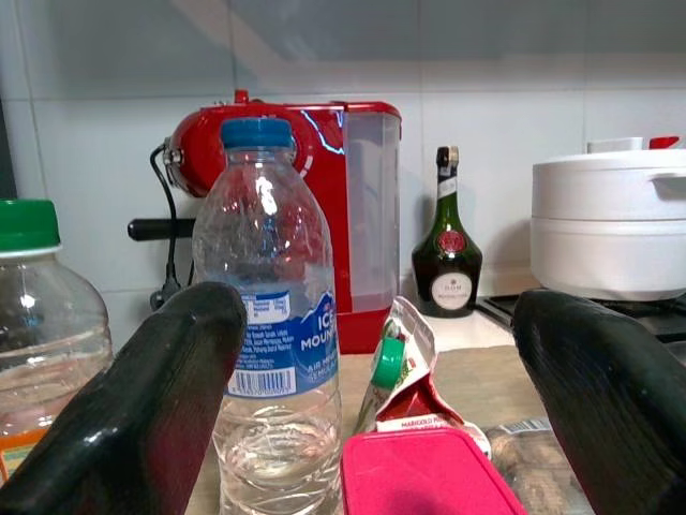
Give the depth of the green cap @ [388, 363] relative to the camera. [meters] About 0.232 m from the camera.
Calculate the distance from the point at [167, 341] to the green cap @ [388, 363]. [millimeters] Best guess: 177 mm.
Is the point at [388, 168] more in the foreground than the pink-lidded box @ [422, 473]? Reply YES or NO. NO
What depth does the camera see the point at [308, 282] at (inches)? Roughly 6.9 in from the viewpoint.
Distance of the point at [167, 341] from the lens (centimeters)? 6.8 cm from the camera.
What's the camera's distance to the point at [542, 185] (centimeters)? Its depth is about 54.7 cm.
